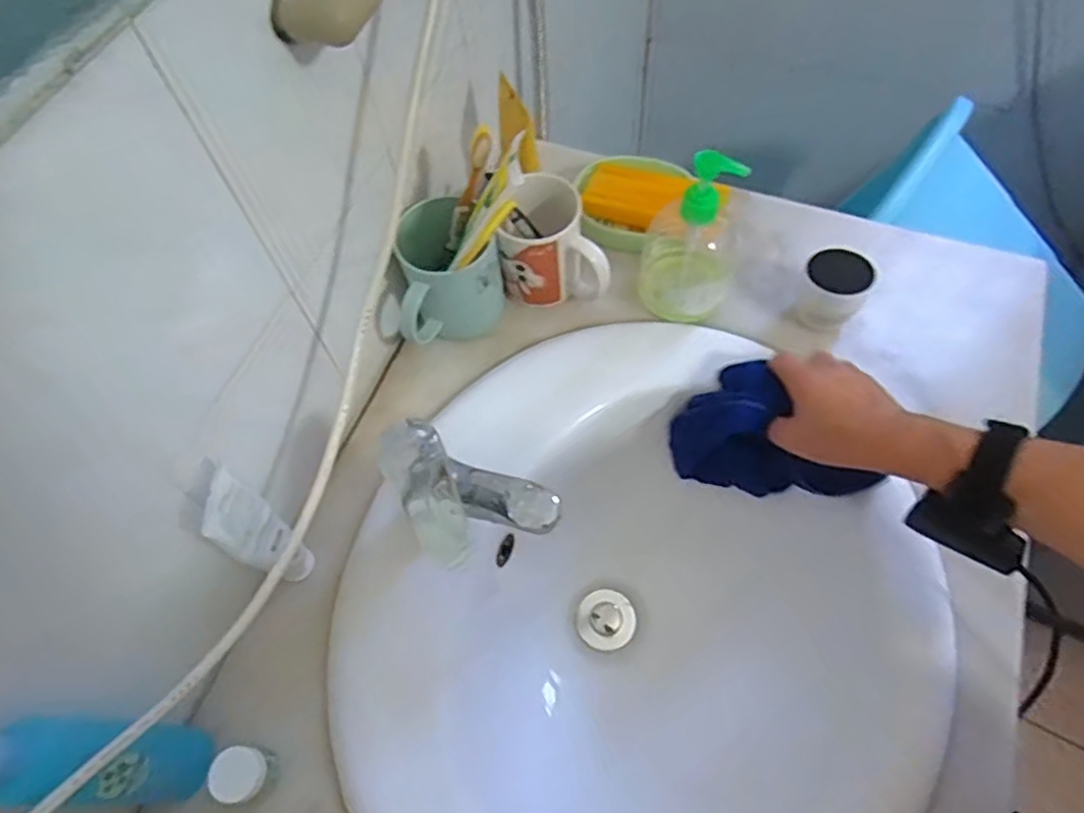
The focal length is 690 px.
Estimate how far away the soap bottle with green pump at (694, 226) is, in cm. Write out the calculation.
Edge pixels: (708, 149), (675, 322)
True span ~ 15.4 cm
Span in the image = sqrt((708 - 675)**2 + (322 - 149)**2) = 176 px
Distance = focal length * true span / span in the image = 690 * 15.4 / 176 = 60.4 cm
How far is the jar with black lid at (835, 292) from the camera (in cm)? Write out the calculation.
Edge pixels: (801, 286), (874, 286)
True span ~ 6.8 cm
Span in the image = 874 - 801 = 73 px
Distance = focal length * true span / span in the image = 690 * 6.8 / 73 = 64.3 cm
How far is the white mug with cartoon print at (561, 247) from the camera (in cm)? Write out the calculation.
Edge pixels: (545, 172), (545, 307)
True span ~ 12.7 cm
Span in the image = 307 - 172 = 135 px
Distance = focal length * true span / span in the image = 690 * 12.7 / 135 = 64.9 cm
